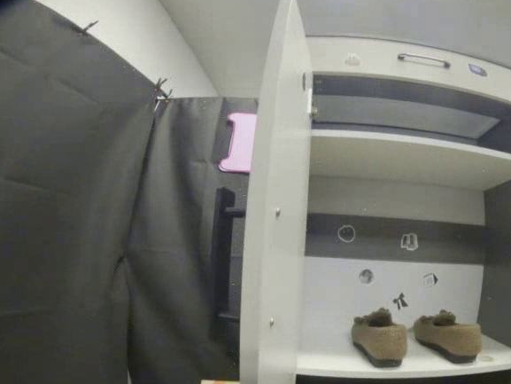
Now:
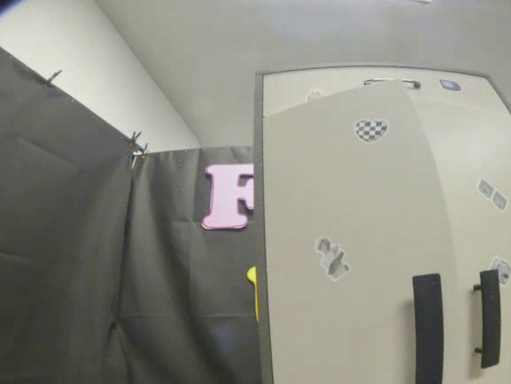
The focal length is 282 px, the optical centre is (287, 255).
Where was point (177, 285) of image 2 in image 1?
[188, 225]
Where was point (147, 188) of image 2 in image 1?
[168, 130]
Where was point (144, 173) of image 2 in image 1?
[166, 116]
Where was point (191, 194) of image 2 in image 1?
[211, 138]
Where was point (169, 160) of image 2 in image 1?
[192, 105]
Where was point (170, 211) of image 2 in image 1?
[189, 152]
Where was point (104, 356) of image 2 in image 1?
[108, 291]
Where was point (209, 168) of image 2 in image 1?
[231, 115]
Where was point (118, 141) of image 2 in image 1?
[144, 86]
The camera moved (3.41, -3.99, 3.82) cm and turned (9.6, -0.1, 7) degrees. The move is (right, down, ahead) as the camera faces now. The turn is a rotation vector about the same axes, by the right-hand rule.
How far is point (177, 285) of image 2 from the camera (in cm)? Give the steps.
Match in image 1: (188, 225)
Lens distortion: too large to triangulate
Estimated depth ≈ 105.6 cm
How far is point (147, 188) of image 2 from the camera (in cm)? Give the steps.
Match in image 1: (168, 130)
Lens distortion: too large to triangulate
Estimated depth ≈ 111.5 cm
